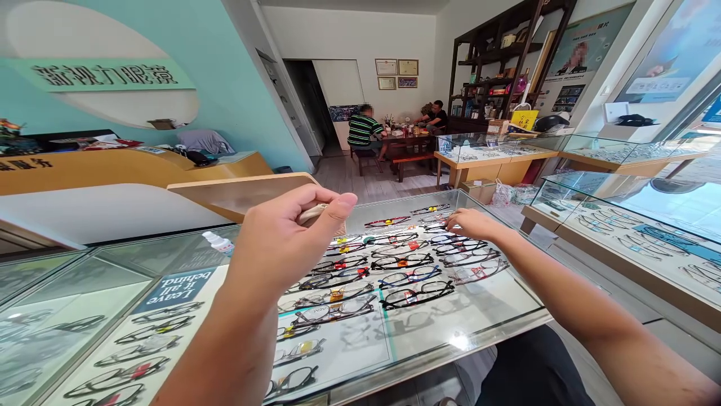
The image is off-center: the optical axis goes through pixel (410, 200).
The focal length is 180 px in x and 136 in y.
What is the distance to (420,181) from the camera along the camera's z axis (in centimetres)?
248.7

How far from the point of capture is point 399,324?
1.551 feet

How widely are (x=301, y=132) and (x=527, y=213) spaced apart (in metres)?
3.388

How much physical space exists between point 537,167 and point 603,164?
0.627 meters

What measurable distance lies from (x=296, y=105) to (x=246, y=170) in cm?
223.9

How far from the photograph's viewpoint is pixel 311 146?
10.199 feet

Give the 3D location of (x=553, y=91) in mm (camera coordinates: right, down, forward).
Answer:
(1328, -1344, 1664)

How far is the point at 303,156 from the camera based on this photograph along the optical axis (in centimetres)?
264.5

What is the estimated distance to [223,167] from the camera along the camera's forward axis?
146.6 cm

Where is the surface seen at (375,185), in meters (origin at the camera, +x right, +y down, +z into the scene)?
(-0.466, -0.273, 2.408)

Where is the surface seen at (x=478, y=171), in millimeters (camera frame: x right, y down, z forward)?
(697, -399, 1826)

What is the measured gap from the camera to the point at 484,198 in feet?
6.290

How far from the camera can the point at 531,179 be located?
211.4 centimetres

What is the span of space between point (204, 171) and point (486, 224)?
2.083 m

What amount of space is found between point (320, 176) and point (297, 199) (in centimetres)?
291.5

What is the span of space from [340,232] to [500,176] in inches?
76.45

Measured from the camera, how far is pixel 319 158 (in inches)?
143.17

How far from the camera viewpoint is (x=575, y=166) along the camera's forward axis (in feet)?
5.923
